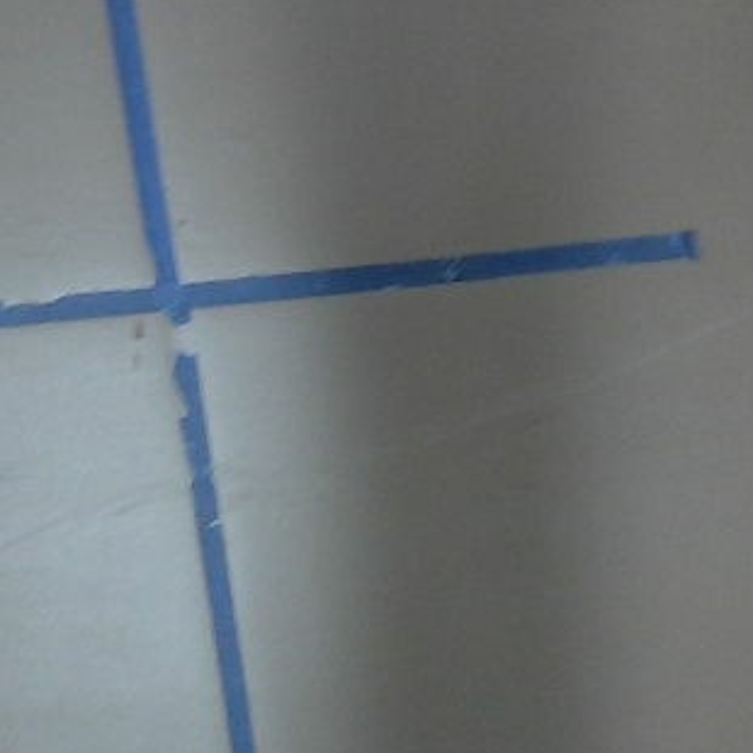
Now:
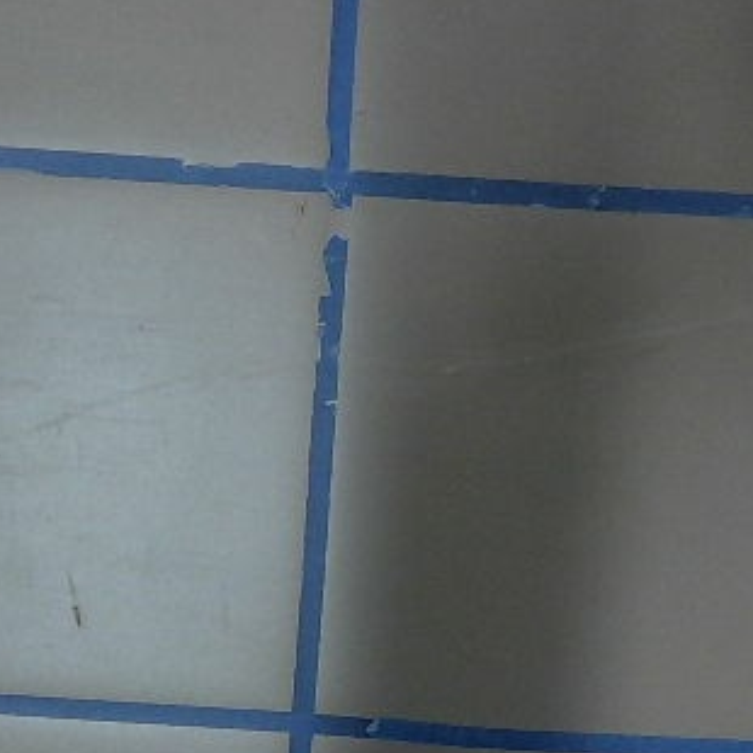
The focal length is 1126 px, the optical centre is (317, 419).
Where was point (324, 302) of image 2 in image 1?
[185, 423]
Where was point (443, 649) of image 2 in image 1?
[381, 750]
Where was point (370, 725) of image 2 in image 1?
out of view
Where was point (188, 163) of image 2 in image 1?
[9, 305]
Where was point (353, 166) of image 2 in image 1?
[183, 279]
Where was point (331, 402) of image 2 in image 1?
[215, 522]
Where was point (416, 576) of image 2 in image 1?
[339, 683]
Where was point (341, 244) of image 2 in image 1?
[189, 361]
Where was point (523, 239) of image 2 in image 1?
[383, 323]
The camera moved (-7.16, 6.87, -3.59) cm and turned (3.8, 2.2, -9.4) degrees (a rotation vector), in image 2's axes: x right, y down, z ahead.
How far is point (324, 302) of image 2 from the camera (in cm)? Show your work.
Match in image 1: (185, 423)
Lens distortion: small
With the camera's turn undone = (185, 423) rotated by (-3.8, -2.2, 9.4) degrees = (136, 472)
Shift in x = 136 − 324 = -188 px
Pixels from centre = 136 − 317 = -181 px
Depth = (focal length × move right − pixels from centre × move ahead) / shift = (1126 × (-7.16) − (-181) × (-3.59)) / (-188) = (-8062.16 − 649.79) / (-188) = -8711.95 / (-188) = 46.3 cm
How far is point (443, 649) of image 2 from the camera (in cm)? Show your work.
Match in image 1: (381, 750)
Lens distortion: small
With the camera's turn undone = (381, 750) rotated by (-3.8, -2.2, 9.4) degrees = (277, 835)
Shift in y = 835 − 649 = 186 px
Pixels from centre = 835 − 419 = 416 px
Depth = (focal length × move down − pixels from centre × move ahead) / shift = (1126 × 6.87 − 416 × (-3.59)) / 186 = (7735.62 − (-1493.44)) / 186 = 9229.06 / 186 = 49.6 cm
